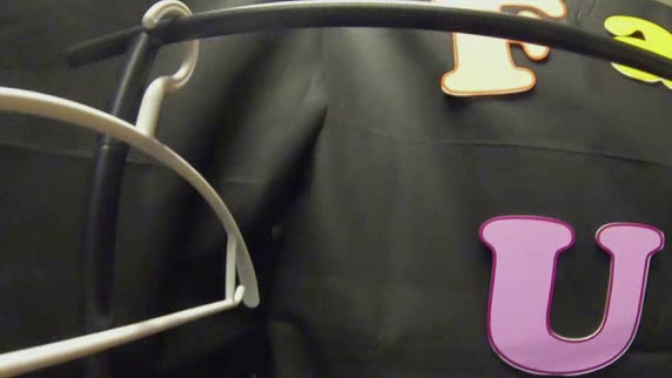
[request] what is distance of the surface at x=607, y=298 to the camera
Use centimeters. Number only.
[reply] 44.7
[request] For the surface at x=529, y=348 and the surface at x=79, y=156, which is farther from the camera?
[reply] surface at x=529, y=348
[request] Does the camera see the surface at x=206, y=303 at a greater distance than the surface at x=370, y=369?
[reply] no
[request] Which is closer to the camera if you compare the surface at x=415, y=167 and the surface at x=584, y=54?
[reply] surface at x=584, y=54
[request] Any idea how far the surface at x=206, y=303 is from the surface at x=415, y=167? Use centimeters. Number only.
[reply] 38.3
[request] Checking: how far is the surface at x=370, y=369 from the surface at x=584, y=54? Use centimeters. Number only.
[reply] 51.9
